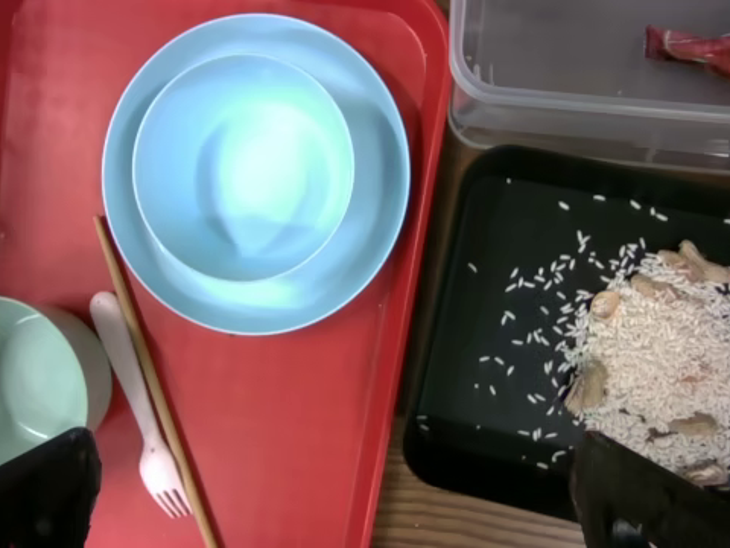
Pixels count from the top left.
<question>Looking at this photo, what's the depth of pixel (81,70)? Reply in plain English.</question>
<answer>The z-distance from the camera to pixel (81,70) is 30.5 cm.</answer>
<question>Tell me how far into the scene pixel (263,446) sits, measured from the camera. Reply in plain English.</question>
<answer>Relative to the camera, pixel (263,446) sits at a depth of 31.5 cm.</answer>
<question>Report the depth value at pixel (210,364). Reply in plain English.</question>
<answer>Along the camera's viewing axis, pixel (210,364) is 31.3 cm out.</answer>
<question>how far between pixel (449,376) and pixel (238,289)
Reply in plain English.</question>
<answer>Pixel (238,289) lies at a distance from pixel (449,376) of about 14.1 cm.</answer>
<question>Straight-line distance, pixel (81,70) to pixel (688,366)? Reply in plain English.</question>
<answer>From pixel (81,70) to pixel (688,366) it is 41.0 cm.</answer>
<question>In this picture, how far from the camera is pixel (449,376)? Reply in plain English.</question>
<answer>By my estimate, pixel (449,376) is 30.5 cm from the camera.</answer>
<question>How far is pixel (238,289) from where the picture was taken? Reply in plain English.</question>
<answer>Seen from the camera, pixel (238,289) lies at a depth of 30.6 cm.</answer>
